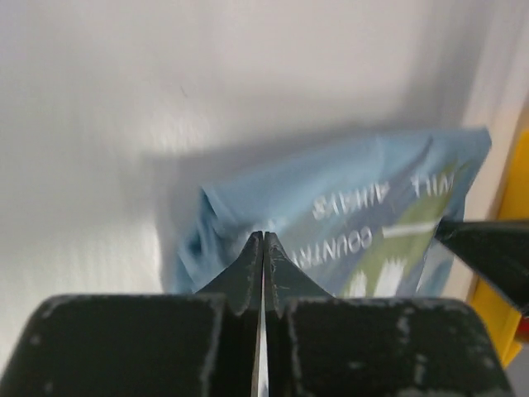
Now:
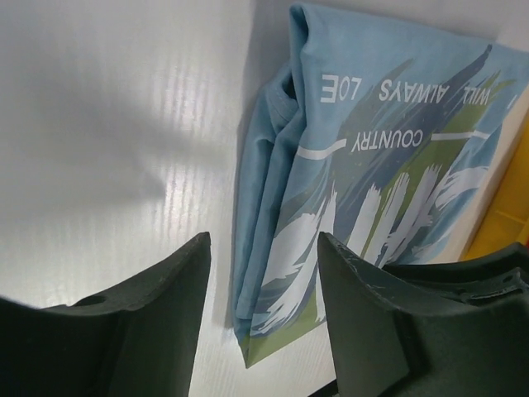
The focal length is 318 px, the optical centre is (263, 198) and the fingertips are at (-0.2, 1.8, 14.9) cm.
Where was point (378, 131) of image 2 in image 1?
[318, 245]
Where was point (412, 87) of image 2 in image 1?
[349, 197]
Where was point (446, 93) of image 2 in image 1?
[389, 193]
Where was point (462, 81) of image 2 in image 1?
[407, 177]
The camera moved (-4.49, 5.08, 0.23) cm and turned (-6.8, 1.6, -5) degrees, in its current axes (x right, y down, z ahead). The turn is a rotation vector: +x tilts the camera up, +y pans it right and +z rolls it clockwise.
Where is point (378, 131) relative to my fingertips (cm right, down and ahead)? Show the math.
Match in image 1: (318, 245)
Lens distortion: small
Corrected for the turn = (318, 245) rotated by (6.8, -1.6, 5) degrees = (306, 211)
Parallax in y = 211 - 131 = 80 px
Pixels from centre = 211 - 198 = 13 px
Depth = (focal length × move down - pixels from centre × move ahead) / parallax = (318 × 5.08 - 13 × 0.23) / 80 = (1615.44 - 2.99) / 80 = 1612.45 / 80 = 20.2 cm
Right of the camera = (x - centre x) × depth / focal length = (378 - 263) × 20.2 / 318 = 7.3 cm
Down from the camera = (y - centre y) × depth / focal length = (131 - 198) × 20.2 / 318 = -4.3 cm
Offset = (right, down, depth) - fingertips = (7.3, -4.3, 20.2) - (-0.2, 1.8, 14.9) = (7.5, -6.1, 5.3) cm
Would the fingertips close on that exact spot? no
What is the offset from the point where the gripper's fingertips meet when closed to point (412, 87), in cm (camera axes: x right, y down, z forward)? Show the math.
Match in image 1: (349, 197)
Lens distortion: small
Corrected for the turn = (349, 197) rotated by (6.8, -1.6, 5) degrees = (341, 166)
Parallax in y = 166 - 87 = 79 px
Pixels from centre = 166 - 198 = -32 px
Depth = (focal length × move down - pixels from centre × move ahead) / parallax = (318 × 5.08 - (-32) × 0.23) / 79 = (1615.44 - (-7.36)) / 79 = 1622.8 / 79 = 20.5 cm
Right of the camera ≈ 9.8 cm
Down from the camera ≈ -7.3 cm
Offset = (right, down, depth) - fingertips = (9.8, -7.3, 20.5) - (-0.2, 1.8, 14.9) = (10.0, -9.1, 5.6) cm
Would the fingertips close on that exact spot? no
